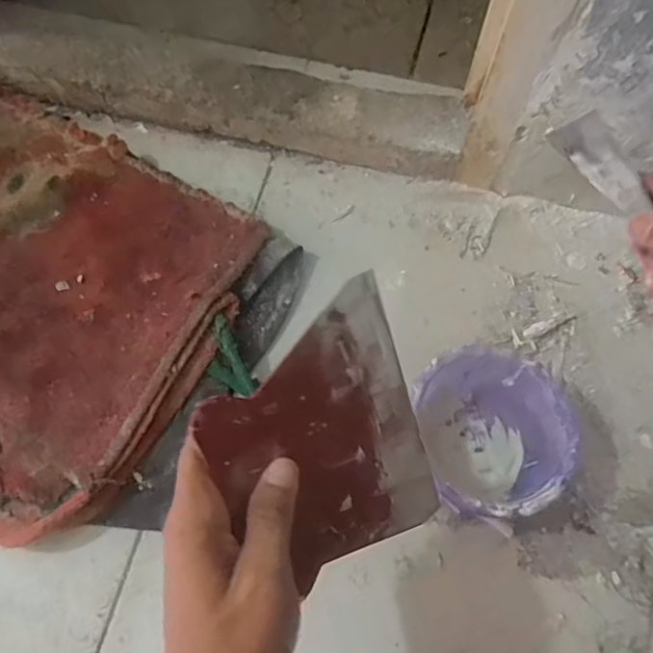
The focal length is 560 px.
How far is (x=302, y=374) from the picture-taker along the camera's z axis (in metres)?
0.29

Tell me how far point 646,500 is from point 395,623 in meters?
0.23

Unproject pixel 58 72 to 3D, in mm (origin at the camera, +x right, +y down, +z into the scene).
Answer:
(-266, -252, 558)

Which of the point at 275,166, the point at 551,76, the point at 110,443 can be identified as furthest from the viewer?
the point at 275,166

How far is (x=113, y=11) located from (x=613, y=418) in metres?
0.69

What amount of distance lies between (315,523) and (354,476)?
0.115 feet

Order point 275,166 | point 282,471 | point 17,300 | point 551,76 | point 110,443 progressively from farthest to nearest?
1. point 275,166
2. point 17,300
3. point 110,443
4. point 551,76
5. point 282,471

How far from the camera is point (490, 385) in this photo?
48.4 cm

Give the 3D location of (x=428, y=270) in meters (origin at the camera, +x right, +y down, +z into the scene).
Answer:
(0.097, -0.054, 0.536)

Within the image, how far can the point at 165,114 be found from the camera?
571 mm

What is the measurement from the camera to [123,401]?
46.9 centimetres

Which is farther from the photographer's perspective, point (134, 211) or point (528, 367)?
point (134, 211)

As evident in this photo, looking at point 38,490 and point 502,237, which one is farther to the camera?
point 502,237

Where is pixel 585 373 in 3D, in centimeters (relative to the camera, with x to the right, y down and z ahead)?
(22.9, 4.1, 49.7)

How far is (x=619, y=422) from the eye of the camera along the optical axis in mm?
481

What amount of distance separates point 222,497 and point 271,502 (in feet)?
0.08

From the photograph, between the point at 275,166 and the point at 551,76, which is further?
the point at 275,166

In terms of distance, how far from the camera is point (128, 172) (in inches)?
21.39

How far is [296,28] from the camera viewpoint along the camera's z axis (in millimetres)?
669

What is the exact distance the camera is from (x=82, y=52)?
56.0 centimetres

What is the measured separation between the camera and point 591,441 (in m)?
0.48

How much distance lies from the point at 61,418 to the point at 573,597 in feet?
1.42

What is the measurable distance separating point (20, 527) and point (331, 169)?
423 millimetres
